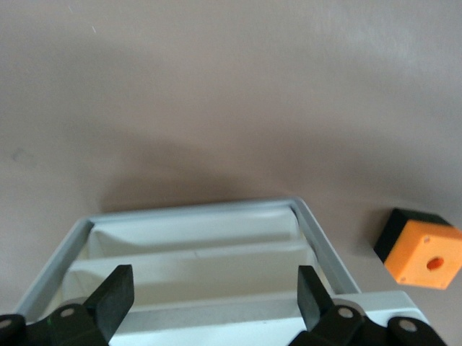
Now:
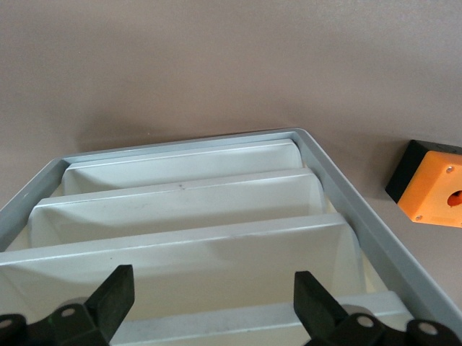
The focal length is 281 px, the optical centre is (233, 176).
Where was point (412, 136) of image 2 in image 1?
[395, 204]
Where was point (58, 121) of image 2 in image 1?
[86, 185]
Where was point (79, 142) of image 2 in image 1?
[102, 203]
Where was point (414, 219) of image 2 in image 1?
[399, 280]
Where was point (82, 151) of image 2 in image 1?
[106, 212]
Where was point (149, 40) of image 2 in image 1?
[172, 124]
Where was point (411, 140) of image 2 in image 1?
[394, 208]
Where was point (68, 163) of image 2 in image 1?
[93, 223]
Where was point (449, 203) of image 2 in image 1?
[428, 267]
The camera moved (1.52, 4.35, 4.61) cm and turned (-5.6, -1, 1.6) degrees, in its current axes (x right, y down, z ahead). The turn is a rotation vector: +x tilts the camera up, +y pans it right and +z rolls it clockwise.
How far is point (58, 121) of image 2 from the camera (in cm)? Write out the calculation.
In image 1: (86, 185)
Lens distortion: small
Corrected for the turn = (86, 185) rotated by (5.6, 1, -1.6) degrees = (92, 162)
Shift in y = 162 - 121 = 41 px
Pixels from centre = 162 - 176 = -14 px
Depth = (focal length * move down - pixels from centre * move ahead) / shift = (281 * 4.35 - (-14) * 4.61) / 41 = (1222.35 - (-64.54)) / 41 = 1286.89 / 41 = 31.4 cm
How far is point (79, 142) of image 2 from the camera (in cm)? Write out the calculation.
In image 1: (102, 203)
Lens distortion: small
Corrected for the turn = (102, 203) rotated by (5.6, 1, -1.6) degrees = (109, 179)
Shift in y = 179 - 142 = 37 px
Pixels from centre = 179 - 176 = 3 px
Depth = (focal length * move down - pixels from centre * move ahead) / shift = (281 * 4.35 - 3 * 4.61) / 37 = (1222.35 - 13.83) / 37 = 1208.52 / 37 = 32.7 cm
